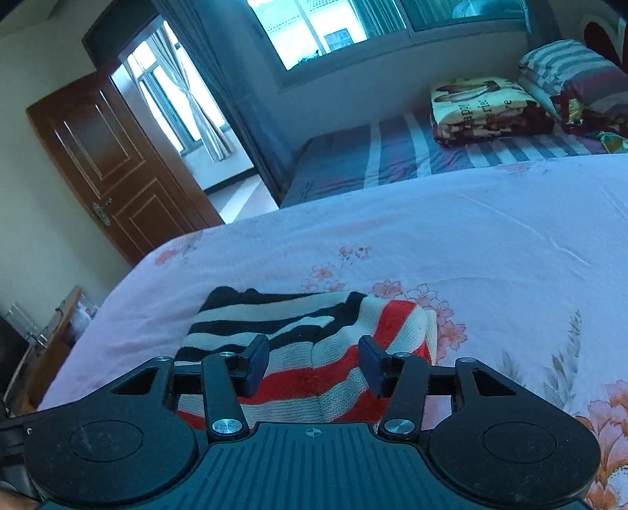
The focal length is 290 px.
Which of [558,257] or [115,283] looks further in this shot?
[115,283]

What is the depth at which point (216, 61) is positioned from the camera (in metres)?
1.250

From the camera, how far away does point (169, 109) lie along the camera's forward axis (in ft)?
9.712

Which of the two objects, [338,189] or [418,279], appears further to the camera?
[338,189]

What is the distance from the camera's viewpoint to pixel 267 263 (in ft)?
1.186

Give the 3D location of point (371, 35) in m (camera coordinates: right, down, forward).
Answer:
(0.366, -1.425, 1.308)

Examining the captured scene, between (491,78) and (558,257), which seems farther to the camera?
(491,78)

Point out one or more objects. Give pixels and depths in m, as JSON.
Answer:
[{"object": "bedspread", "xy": [451, 235], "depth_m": 0.263}, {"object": "brown door", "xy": [118, 165], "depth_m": 1.582}]

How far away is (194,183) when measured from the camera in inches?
86.39

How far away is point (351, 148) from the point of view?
51.41 inches

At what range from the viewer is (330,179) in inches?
44.80

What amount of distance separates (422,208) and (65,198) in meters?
1.997

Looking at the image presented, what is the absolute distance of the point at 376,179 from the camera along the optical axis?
0.989 m

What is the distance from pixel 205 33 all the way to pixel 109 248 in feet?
4.792

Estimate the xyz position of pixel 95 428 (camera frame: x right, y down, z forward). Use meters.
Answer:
(-0.048, 0.035, 0.045)

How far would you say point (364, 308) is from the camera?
8.15 inches

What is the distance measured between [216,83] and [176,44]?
7.640 feet

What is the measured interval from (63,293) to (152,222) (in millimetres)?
817
